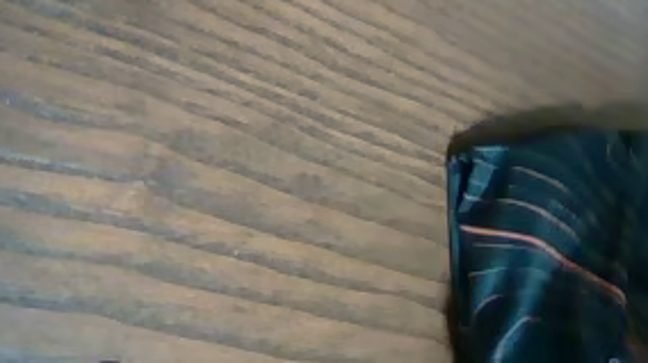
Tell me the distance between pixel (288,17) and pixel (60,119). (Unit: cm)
about 6.9 cm
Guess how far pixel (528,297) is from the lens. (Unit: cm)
about 27.9 cm
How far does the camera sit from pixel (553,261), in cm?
about 28.5 cm
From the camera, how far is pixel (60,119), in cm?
about 17.2 cm
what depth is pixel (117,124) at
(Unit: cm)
about 18.1 cm
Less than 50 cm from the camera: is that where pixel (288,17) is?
yes
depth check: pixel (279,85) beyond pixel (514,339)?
no
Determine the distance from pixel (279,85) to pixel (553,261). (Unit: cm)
about 13.9 cm
